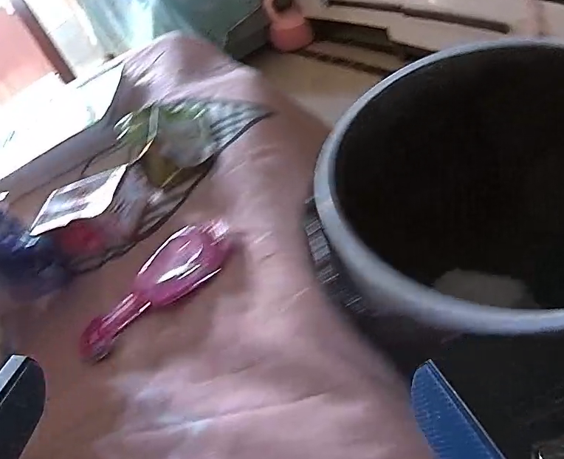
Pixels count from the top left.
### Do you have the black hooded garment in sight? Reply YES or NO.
NO

### Need the camera-distance difference: pixel (35, 280) minus pixel (207, 335). Tell me briefly.
Close to 5.4 cm.

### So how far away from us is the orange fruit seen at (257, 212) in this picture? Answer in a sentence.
There isn't an orange fruit in this view.

### At which pixel can you see the bin, and how far away, in cm?
(511, 196), 28.3 cm

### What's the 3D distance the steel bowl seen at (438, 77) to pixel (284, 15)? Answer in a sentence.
I don't see any steel bowl in this image.

### Could you estimate how far pixel (249, 80) is from the camera? Tell me briefly.
40.8 cm or so.

